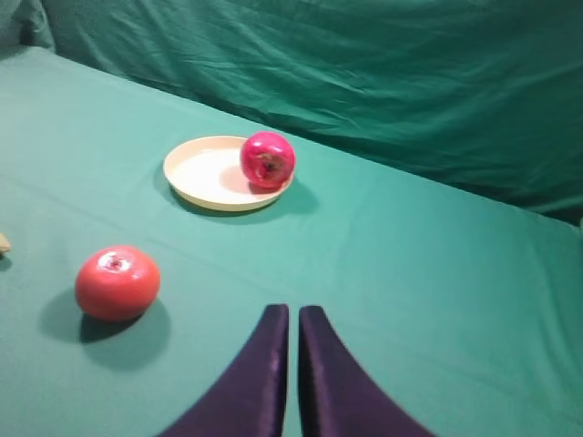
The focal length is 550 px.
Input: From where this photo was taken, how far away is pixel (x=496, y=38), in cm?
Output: Its depth is about 73.4 cm.
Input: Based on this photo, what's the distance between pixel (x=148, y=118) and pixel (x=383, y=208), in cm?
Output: Looks like 39.5 cm.
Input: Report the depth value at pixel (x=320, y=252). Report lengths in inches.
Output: Somewhere near 25.6 in.
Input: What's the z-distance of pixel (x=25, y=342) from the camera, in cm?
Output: That's 48.4 cm.
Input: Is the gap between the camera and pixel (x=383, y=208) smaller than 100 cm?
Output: Yes.
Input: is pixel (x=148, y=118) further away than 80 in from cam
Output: No.
